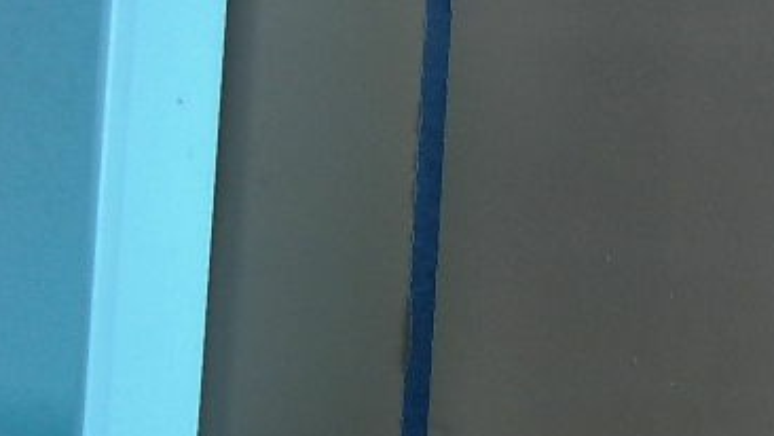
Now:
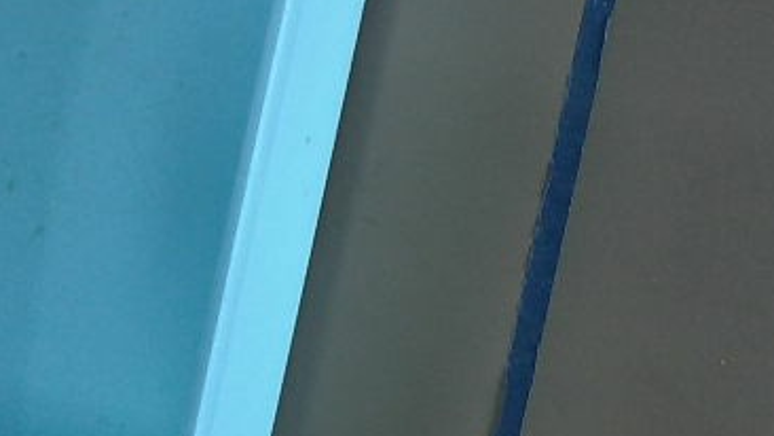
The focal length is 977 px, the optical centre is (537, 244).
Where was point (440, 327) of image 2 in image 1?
[342, 269]
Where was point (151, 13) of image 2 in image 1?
[37, 26]
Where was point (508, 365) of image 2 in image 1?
[410, 294]
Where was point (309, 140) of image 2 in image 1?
[182, 103]
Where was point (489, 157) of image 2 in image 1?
[363, 106]
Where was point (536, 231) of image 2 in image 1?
[416, 166]
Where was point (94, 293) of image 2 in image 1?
[20, 289]
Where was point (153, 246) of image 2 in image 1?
[68, 237]
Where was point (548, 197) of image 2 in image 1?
[423, 133]
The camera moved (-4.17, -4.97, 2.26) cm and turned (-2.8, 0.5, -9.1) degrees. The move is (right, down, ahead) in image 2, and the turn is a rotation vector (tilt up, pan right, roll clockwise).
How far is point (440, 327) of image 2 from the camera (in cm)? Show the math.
Same point in image 1: (342, 269)
Lens distortion: small
Without the rotation = (342, 269) rotated by (2.8, -0.5, 9.1) degrees = (335, 190)
Disparity in y = 190 - 327 = -137 px
Pixels from centre = 190 - 244 = -54 px
Depth = (focal length × move down - pixels from centre × move ahead) / disparity = (977 × (-4.97) - (-54) × 2.26) / (-137) = (-4855.69 - (-122.04)) / (-137) = -4733.65 / (-137) = 34.6 cm
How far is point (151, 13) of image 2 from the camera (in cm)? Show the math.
Same point in image 1: (37, 26)
Lens distortion: small
Without the rotation = (37, 26) rotated by (2.8, -0.5, 9.1) degrees = (64, -105)
Disparity in y = -105 - 13 = -118 px
Pixels from centre = -105 - 244 = -349 px
Depth = (focal length × move down - pixels from centre × move ahead) / disparity = (977 × (-4.97) - (-349) × 2.26) / (-118) = (-4855.69 - (-788.74)) / (-118) = -4066.95 / (-118) = 34.5 cm
